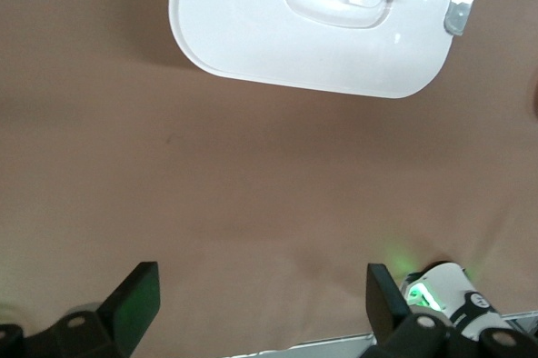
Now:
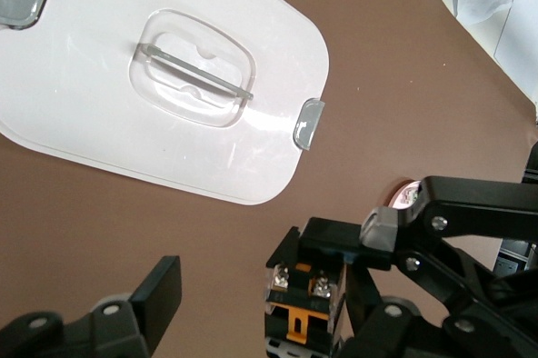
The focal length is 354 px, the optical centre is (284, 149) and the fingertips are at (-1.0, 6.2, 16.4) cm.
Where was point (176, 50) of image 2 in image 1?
out of view
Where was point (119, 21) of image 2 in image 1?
out of view
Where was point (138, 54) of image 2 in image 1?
out of view
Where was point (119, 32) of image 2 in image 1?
out of view
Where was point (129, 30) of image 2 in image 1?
out of view
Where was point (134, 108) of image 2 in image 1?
[292, 25]
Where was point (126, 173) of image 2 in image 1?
[291, 84]
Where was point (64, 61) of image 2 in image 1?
out of view
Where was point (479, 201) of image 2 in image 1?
out of view
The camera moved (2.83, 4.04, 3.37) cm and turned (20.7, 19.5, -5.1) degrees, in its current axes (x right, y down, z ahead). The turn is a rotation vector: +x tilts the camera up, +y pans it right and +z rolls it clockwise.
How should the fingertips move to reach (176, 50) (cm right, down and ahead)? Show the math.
In image 1: out of view, so can't triangulate
Depth by eye ≈ 34.0 cm
Right of the camera = (x − centre x) × depth ÷ focal length = (176 − 284) × 34.0 ÷ 354 = -10.4 cm
Down from the camera = (y − centre y) × depth ÷ focal length = (50 − 149) × 34.0 ÷ 354 = -9.5 cm
From the fingertips = (right, down, depth) − fingertips = (-10.4, -9.5, 34.0) − (-1.0, 6.2, 16.4) = (-9.4, -15.7, 17.6) cm
Between the fingers? no
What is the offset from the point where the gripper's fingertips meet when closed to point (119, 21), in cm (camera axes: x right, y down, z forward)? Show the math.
In image 1: out of view, so can't triangulate
Depth by eye ≈ 30.7 cm
Right of the camera ≈ -14.5 cm
Down from the camera ≈ -11.2 cm
From the fingertips = (right, down, depth) − fingertips = (-14.5, -11.2, 30.7) − (-1.0, 6.2, 16.4) = (-13.5, -17.4, 14.3) cm
Between the fingers? no
